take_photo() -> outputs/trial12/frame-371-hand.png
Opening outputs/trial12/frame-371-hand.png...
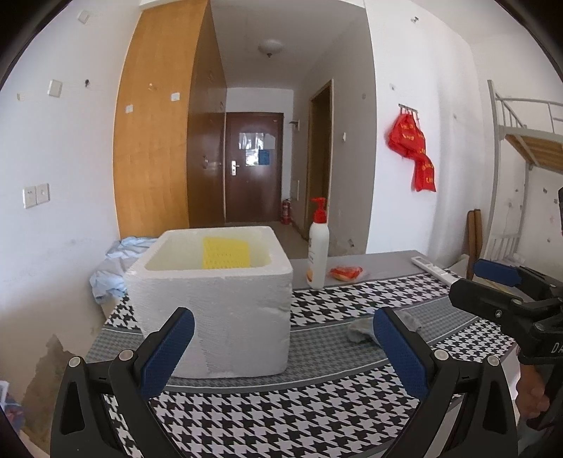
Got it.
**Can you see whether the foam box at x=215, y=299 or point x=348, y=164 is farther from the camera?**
Point x=348, y=164

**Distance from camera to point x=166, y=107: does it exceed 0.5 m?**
Yes

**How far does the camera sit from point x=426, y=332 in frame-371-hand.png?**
0.319 m

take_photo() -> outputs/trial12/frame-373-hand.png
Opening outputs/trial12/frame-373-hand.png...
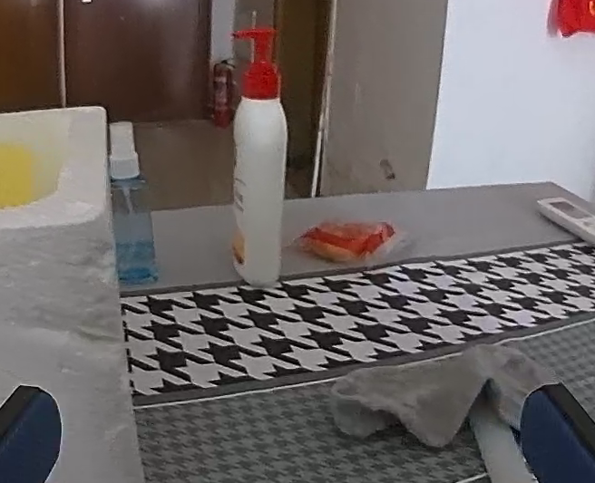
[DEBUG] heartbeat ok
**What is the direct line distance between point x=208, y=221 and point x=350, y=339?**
0.223 m

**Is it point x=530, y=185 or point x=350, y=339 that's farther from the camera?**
Point x=530, y=185

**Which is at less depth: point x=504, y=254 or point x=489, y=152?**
Point x=504, y=254

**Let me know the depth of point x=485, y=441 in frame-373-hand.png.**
0.290 m

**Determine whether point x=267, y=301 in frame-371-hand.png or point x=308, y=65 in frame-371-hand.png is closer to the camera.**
Point x=267, y=301 in frame-371-hand.png

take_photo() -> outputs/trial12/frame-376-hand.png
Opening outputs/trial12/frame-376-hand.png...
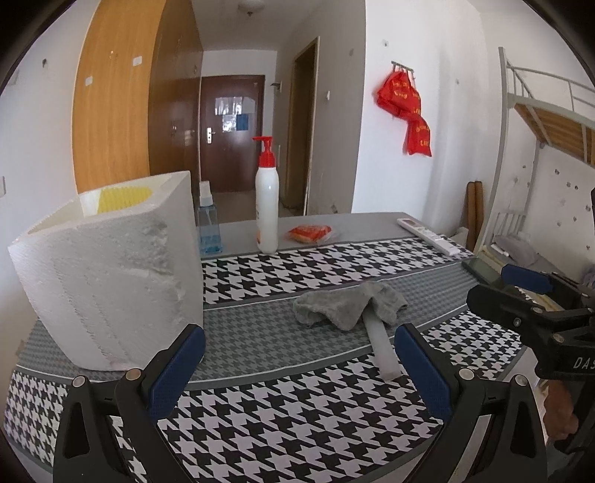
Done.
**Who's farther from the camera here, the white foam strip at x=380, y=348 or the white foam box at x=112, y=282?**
The white foam strip

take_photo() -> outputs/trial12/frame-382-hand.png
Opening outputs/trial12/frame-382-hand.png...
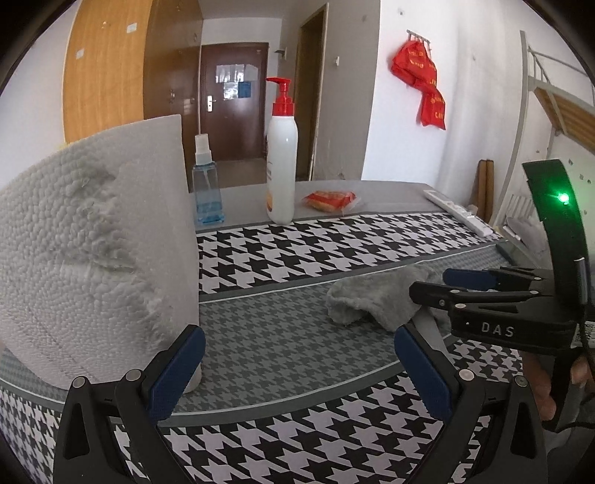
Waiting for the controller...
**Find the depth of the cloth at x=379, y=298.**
0.193 m

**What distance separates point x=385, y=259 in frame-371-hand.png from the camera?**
0.642 m

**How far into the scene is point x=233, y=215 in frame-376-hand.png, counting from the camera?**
2.692 m

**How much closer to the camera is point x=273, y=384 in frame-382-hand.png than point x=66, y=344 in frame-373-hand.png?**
0.037 m

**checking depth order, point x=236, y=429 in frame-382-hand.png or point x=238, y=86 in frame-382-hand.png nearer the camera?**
Point x=236, y=429 in frame-382-hand.png

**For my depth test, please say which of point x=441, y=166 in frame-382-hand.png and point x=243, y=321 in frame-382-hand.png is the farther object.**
Point x=441, y=166 in frame-382-hand.png

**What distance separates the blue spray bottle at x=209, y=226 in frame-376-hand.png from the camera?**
0.374 m

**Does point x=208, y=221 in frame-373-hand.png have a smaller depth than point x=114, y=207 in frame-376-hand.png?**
No

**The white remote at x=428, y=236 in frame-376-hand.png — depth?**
0.475 m

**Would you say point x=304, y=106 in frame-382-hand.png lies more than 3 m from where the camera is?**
No

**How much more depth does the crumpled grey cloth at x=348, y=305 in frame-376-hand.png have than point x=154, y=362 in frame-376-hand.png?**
0.199 m

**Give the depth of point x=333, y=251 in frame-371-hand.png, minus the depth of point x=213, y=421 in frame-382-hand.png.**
2.052 m

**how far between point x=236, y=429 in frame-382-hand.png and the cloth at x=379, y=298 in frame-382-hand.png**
0.157 m

